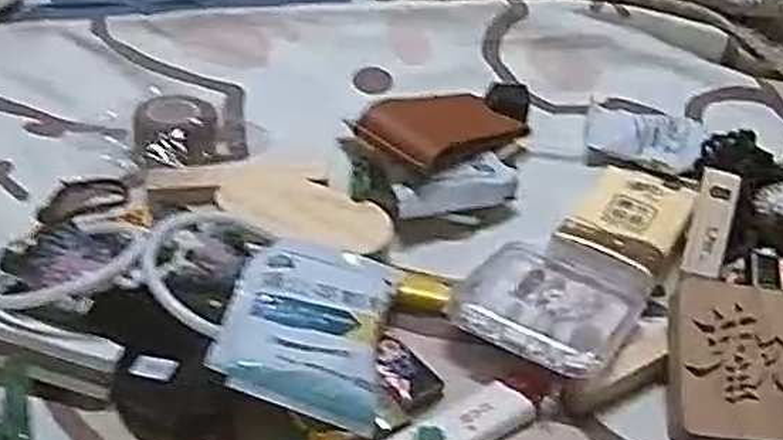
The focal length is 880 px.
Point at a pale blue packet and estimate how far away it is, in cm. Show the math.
Location: (297, 345)
Edges: (230, 302), (375, 351)
Size in pixels = sqrt((375 - 230)^2 + (351 - 302)^2) = 153 px
Actual size ≈ 6.2 cm
Distance from the camera = focal length * actual size / size in pixels = 880 * 6.2 / 153 = 35.7 cm
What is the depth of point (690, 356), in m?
0.35
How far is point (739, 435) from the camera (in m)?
0.33
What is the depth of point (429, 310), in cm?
39.3
